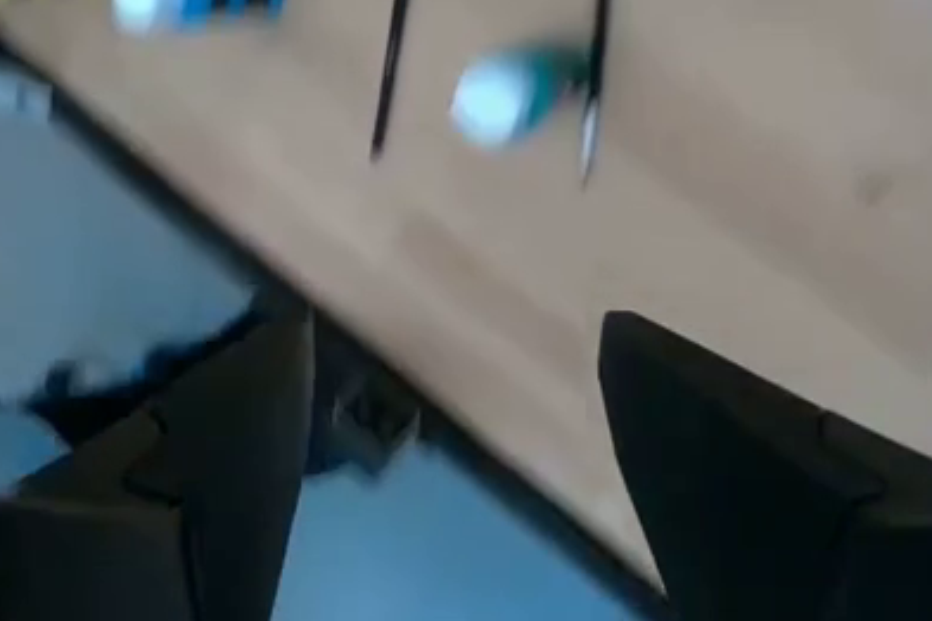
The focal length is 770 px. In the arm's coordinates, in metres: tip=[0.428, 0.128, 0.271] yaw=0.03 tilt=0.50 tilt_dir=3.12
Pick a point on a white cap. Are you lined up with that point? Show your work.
White cap: pixel (494, 95)
Going straight down, the gripper lands at: (718, 72)
Gap right in the picture ≈ -0.067 m
Gap up in the picture ≈ -0.001 m
Picture right, in the arm's axes = (cos(yaw), sin(yaw)) = (cos(0.03), sin(0.03)) = (1.000, 0.030)
Picture up, in the arm's axes = (-sin(yaw), cos(yaw)) = (-0.030, 1.000)
Move = gap right × picture right + gap up × picture up = -0.067 × (1.000, 0.030) + (-0.001) × (-0.030, 1.000) = (-0.067, -0.003) m
Goal = tip + move = (0.428, 0.128) + (-0.067, -0.003) = (0.361, 0.125) m
Distance to move = √((-0.067)² + (-0.003)²) = 0.067 m
Lined up (within 0.02 m)? 0.067 ≥ 0.02, so no
